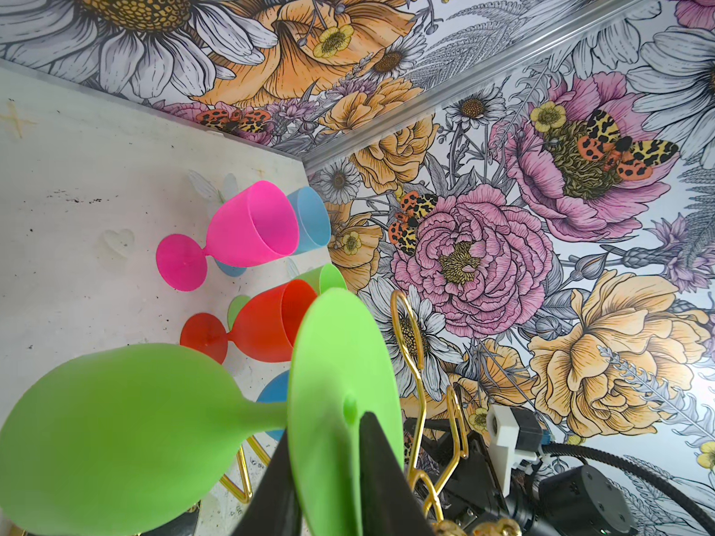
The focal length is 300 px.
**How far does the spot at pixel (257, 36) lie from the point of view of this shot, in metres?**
Approximately 0.379 m

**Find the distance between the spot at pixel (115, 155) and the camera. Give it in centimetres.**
Approximately 34.8 cm

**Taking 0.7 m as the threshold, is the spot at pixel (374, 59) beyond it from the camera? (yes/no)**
No

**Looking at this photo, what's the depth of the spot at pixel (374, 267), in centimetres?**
Approximately 85.4 cm

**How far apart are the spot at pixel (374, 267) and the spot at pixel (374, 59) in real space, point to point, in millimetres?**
Approximately 469 mm

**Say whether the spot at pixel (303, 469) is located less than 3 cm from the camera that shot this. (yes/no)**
No

